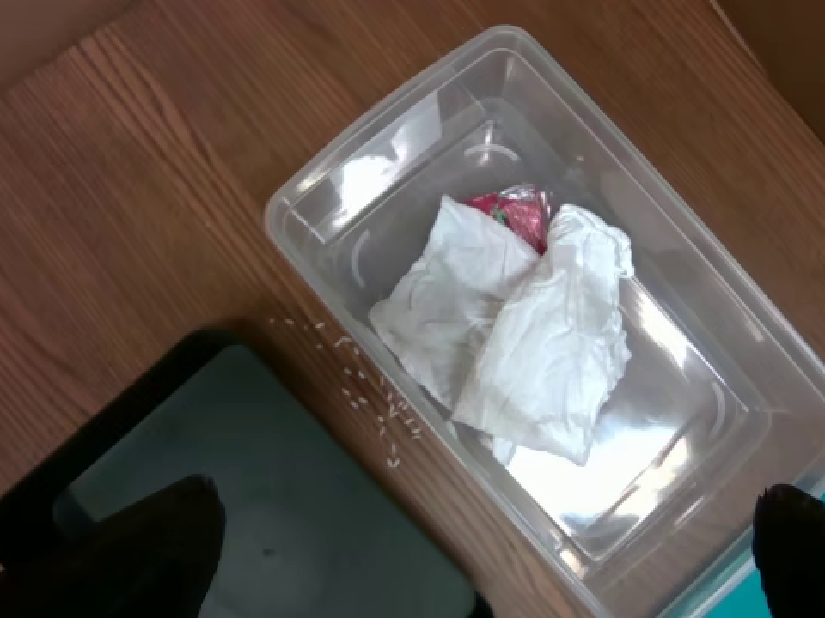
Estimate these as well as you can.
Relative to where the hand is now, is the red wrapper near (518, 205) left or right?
right
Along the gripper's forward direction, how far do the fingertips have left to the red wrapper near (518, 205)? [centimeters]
31.0
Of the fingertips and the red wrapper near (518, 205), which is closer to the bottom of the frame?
the fingertips
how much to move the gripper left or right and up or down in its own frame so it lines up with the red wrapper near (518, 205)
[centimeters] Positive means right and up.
1.7, -3.3
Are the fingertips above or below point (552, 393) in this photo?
below
